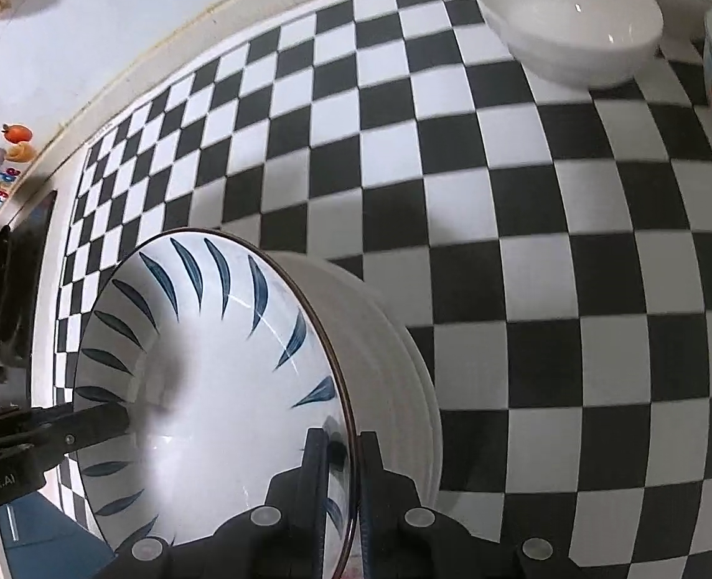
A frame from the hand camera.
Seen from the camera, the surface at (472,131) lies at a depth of 21.8 centimetres.
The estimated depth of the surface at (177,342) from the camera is 19.2 centimetres.
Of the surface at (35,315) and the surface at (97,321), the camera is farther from the surface at (35,315).
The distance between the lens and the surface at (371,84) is 25.8 centimetres.
